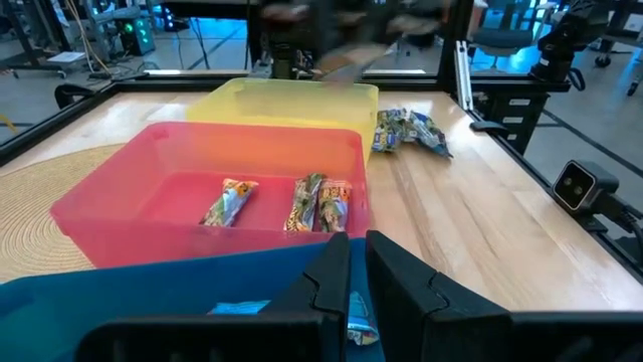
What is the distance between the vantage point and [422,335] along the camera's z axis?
61mm

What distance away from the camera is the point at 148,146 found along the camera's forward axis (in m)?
0.366

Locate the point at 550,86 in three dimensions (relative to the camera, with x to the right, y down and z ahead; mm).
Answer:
(488, -211, 696)

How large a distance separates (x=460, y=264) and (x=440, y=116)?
36.5 cm

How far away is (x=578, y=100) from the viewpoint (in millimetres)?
3209

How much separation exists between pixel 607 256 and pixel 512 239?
0.276ft

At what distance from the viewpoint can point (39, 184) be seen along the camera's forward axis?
40.2 centimetres

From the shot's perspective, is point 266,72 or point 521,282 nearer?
point 521,282

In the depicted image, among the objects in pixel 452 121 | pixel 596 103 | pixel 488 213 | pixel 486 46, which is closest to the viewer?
pixel 488 213

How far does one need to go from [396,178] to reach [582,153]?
8.556ft

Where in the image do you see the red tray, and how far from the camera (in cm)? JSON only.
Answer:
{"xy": [316, 201], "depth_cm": 34.8}

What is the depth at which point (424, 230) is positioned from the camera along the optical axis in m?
0.340

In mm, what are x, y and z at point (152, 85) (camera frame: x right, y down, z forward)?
(-371, -213, 698)

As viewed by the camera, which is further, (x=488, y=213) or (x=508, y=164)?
(x=508, y=164)

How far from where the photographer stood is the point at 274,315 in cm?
3.7

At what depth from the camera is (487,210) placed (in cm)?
36.8

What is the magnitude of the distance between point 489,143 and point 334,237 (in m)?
0.489

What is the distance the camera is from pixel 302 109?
1.697 ft
